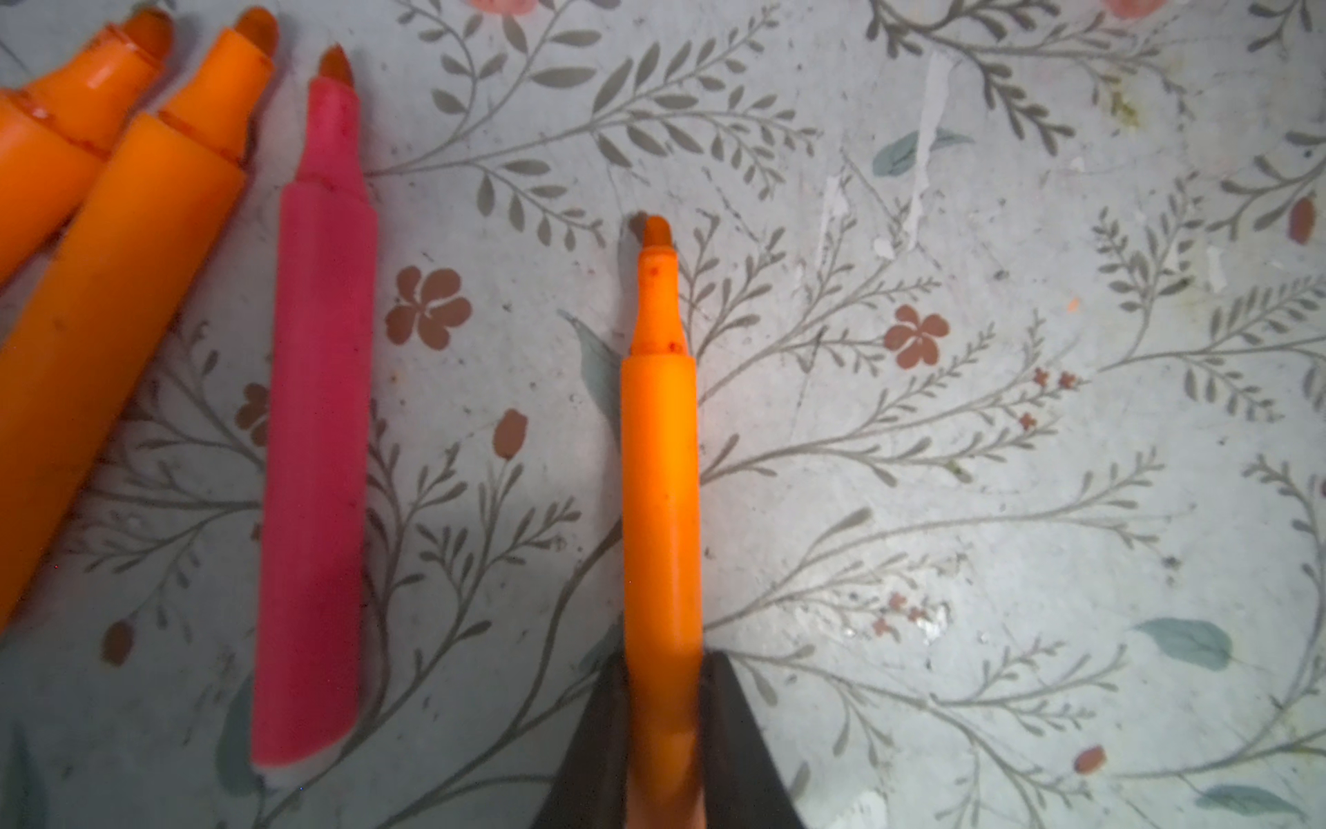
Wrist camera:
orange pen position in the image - (658, 467)
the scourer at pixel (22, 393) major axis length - Not visible.
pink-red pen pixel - (316, 430)
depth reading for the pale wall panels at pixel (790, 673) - Can't see any pale wall panels.
